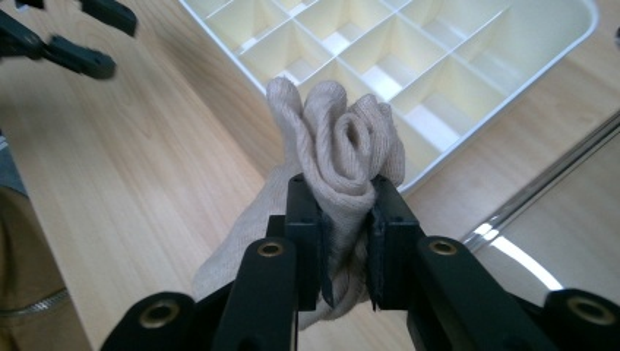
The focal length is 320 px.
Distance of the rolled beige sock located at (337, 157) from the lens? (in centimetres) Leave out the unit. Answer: 8.7
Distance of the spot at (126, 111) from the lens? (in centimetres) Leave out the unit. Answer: 32.2
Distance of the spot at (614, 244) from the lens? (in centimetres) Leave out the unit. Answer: 22.0
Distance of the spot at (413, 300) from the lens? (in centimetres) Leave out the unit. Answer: 7.5
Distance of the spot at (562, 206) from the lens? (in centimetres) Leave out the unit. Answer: 23.3
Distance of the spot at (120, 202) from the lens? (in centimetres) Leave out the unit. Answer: 28.7
